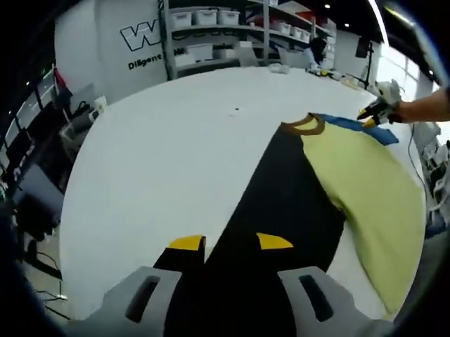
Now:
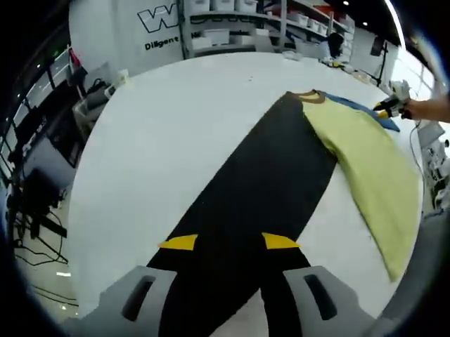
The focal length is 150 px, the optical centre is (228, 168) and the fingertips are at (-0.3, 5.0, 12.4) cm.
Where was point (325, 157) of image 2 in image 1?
[331, 214]
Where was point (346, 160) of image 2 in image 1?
[350, 210]
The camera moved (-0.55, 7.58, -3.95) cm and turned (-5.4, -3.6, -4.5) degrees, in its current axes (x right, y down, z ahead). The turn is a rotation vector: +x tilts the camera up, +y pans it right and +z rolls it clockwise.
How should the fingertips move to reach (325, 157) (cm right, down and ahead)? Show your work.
Match in image 1: (331, 214)
Lens distortion: too large to triangulate
Estimated depth ≈ 19.0 cm
Right of the camera ≈ 14.6 cm
Down from the camera ≈ -1.6 cm
Offset = (right, down, depth) - fingertips = (14.6, -1.6, 19.0) - (-0.3, 5.0, 12.4) = (14.9, -6.6, 6.6) cm
Would closing now pinch that exact spot? no
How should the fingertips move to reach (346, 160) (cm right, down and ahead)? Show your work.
Match in image 1: (350, 210)
Lens distortion: too large to triangulate
Estimated depth ≈ 17.9 cm
Right of the camera ≈ 18.6 cm
Down from the camera ≈ -1.2 cm
Offset = (right, down, depth) - fingertips = (18.6, -1.2, 17.9) - (-0.3, 5.0, 12.4) = (18.9, -6.2, 5.5) cm
Would closing now pinch that exact spot? no
